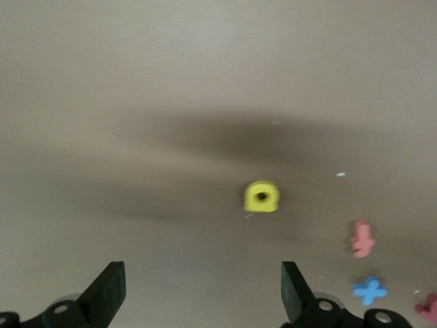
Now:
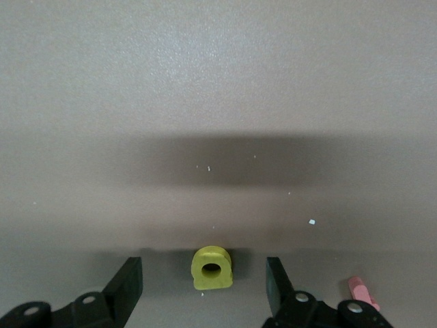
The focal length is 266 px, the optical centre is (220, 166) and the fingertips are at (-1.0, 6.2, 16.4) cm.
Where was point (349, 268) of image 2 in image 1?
[359, 212]
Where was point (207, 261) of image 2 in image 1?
[260, 190]
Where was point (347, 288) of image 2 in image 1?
[353, 226]
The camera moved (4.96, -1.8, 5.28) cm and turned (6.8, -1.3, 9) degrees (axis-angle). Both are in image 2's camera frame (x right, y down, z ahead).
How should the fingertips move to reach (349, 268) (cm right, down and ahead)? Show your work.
Match in image 1: (359, 212)
Lens distortion: small
Corrected for the turn = (359, 212) rotated by (-6.8, 1.3, -9) degrees = (378, 222)
Shift in y = 222 - 268 = -46 px
Pixels from centre = 222 - 166 = 56 px
Depth = (focal length × move down - pixels from centre × move ahead) / shift = (266 × (-1.8) - 56 × 5.28) / (-46) = (-478.8 - 295.68) / (-46) = -774.48 / (-46) = 16.8 cm
Right of the camera ≈ 8.3 cm
Down from the camera ≈ 6.5 cm
Offset = (right, down, depth) - fingertips = (8.3, 6.5, 16.8) - (-1.0, 6.2, 16.4) = (9.3, 0.3, 0.4) cm
Between the fingers? no
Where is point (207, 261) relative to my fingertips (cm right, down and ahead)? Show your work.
Match in image 1: (260, 190)
Lens distortion: small
Corrected for the turn = (260, 190) rotated by (-6.8, 1.3, -9) degrees = (273, 215)
Shift in x = 273 - 207 = 66 px
Pixels from centre = 273 - 220 = 53 px
Depth = (focal length × move right - pixels from centre × move ahead) / shift = (266 × 4.96 - 53 × 5.28) / 66 = (1319.36 - 279.84) / 66 = 1039.52 / 66 = 15.8 cm
Right of the camera = (x - centre x) × depth / focal length = (207 - 220) × 15.8 / 266 = -0.8 cm
Down from the camera = (y - centre y) × depth / focal length = (261 - 166) × 15.8 / 266 = 5.6 cm
Offset = (right, down, depth) - fingertips = (-0.8, 5.6, 15.8) - (-1.0, 6.2, 16.4) = (0.2, -0.6, -0.6) cm
Between the fingers? yes
